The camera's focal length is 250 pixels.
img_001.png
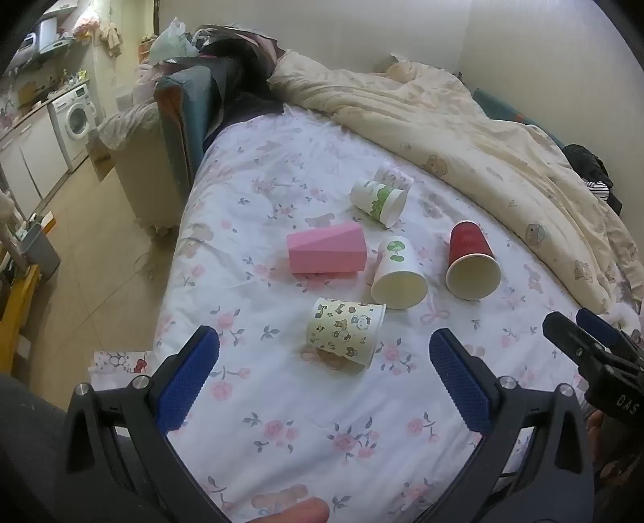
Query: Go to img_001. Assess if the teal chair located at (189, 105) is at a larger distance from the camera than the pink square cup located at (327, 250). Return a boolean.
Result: true
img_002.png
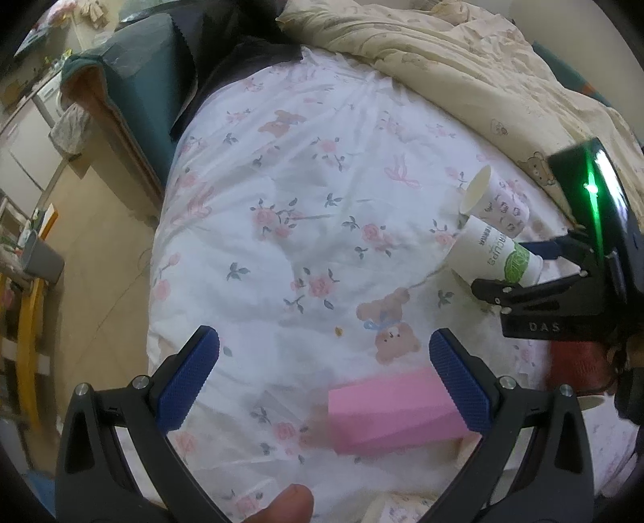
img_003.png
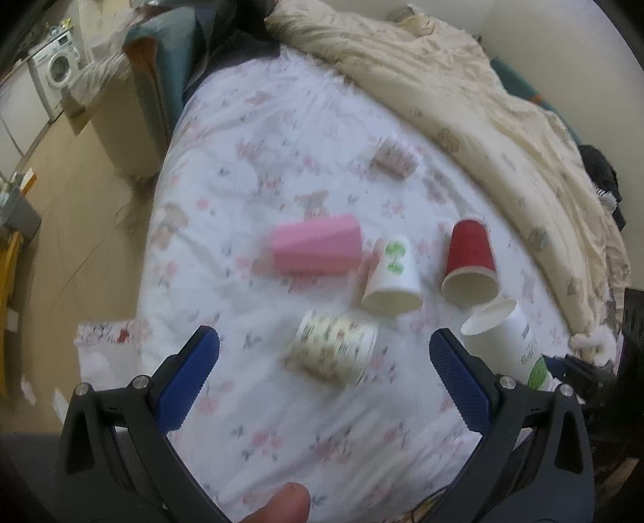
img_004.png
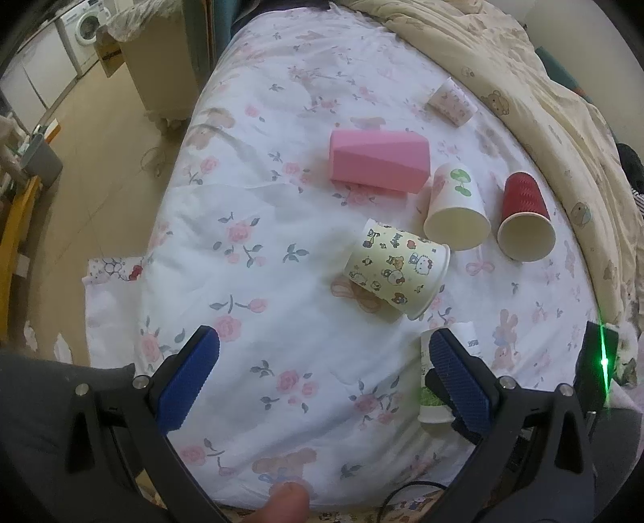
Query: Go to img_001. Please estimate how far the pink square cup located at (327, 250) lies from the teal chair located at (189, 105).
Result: Roughly 0.404 m.
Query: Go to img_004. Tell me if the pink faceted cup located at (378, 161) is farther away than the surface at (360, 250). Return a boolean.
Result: true
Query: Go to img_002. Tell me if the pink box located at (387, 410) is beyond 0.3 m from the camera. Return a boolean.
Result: false
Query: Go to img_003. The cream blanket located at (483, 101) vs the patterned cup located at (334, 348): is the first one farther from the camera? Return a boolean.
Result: true
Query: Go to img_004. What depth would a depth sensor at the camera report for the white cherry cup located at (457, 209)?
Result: 0.200 m or so.
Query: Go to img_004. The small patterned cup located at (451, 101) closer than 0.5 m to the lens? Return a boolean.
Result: true
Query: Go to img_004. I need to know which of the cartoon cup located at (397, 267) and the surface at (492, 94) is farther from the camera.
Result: It's the surface at (492, 94).
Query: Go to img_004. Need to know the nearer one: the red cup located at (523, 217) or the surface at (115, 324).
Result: The red cup located at (523, 217) is nearer the lens.
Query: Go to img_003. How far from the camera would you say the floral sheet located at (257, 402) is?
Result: 0.215 m, roughly.
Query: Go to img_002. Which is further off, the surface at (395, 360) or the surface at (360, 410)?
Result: The surface at (395, 360) is deeper.
